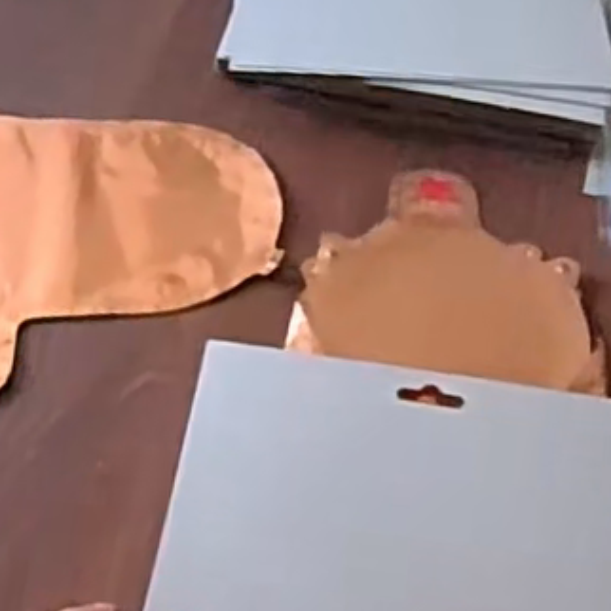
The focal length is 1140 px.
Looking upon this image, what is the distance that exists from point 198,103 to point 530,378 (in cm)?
22.5

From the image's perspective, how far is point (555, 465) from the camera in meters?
0.467

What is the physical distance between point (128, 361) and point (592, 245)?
0.743 feet

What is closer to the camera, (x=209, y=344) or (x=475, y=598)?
(x=475, y=598)

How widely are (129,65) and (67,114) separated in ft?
0.158

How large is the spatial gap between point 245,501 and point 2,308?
13.9cm

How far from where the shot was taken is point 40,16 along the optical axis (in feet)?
2.033

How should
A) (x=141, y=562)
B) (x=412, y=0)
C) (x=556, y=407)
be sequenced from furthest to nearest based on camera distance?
(x=412, y=0) > (x=556, y=407) > (x=141, y=562)

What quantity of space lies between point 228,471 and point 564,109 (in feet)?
0.826

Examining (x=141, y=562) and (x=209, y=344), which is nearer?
(x=141, y=562)

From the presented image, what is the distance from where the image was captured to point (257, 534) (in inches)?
17.74

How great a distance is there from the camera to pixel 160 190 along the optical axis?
538 millimetres

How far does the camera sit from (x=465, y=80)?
576 millimetres

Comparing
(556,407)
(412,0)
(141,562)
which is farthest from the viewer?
(412,0)

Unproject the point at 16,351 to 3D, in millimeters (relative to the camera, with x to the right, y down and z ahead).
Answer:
(-123, 19, 486)

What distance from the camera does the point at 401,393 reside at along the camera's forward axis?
482mm

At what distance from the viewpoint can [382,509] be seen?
1.515 ft

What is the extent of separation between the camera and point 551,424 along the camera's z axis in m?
0.477

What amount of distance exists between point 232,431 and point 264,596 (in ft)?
0.225

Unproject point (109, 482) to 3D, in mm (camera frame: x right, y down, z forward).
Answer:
(-77, 70, 453)

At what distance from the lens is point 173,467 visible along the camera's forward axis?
45.9 centimetres

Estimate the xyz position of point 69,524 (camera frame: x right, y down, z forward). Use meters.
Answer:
(-0.091, 0.084, 0.442)
